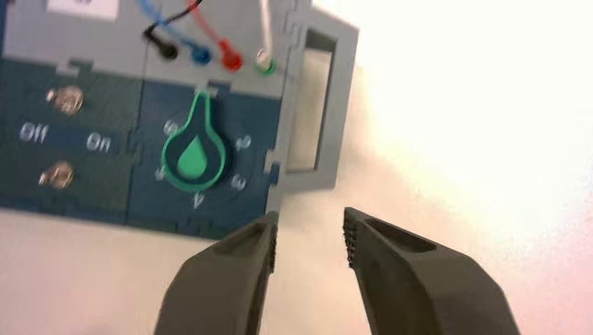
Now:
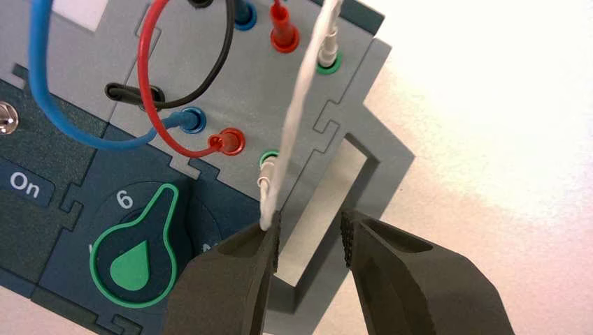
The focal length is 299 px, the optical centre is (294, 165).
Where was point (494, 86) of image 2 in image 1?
[499, 127]
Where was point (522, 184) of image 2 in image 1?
[511, 206]
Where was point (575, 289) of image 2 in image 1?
[541, 294]
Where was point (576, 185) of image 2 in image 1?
[551, 212]
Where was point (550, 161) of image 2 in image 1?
[534, 191]
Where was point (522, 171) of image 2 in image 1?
[512, 195]
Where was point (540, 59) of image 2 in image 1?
[535, 112]
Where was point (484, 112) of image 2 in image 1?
[489, 146]
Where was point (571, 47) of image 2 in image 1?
[557, 106]
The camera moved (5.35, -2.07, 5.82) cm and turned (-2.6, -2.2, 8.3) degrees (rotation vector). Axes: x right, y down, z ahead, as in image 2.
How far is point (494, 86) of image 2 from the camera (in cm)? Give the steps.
Match in image 1: (499, 127)
Lens distortion: small
With the camera's turn undone = (499, 127) rotated by (2.6, 2.2, -8.3) degrees = (509, 81)
Disparity in x = 509 − 494 = 15 px
Pixels from centre = 509 − 294 = 215 px
Depth = (focal length × move right − pixels from centre × move ahead) ÷ disparity = (299 × 5.35 − 215 × 5.82) ÷ 15 = (1599.65 − 1251.3) ÷ 15 = 348.35 ÷ 15 = 23.2 cm
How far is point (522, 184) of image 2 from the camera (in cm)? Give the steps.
Match in image 1: (511, 206)
Lens distortion: small
With the camera's turn undone = (511, 206) rotated by (2.6, 2.2, -8.3) degrees = (531, 160)
Disparity in y = 160 − 184 = -24 px
Pixels from centre = 160 − 165 = -5 px
Depth = (focal length × move down − pixels from centre × move ahead) ÷ disparity = (299 × (-2.07) − (-5) × 5.82) ÷ (-24) = (-618.93 − (-29.1)) ÷ (-24) = -589.83 ÷ (-24) = 24.6 cm
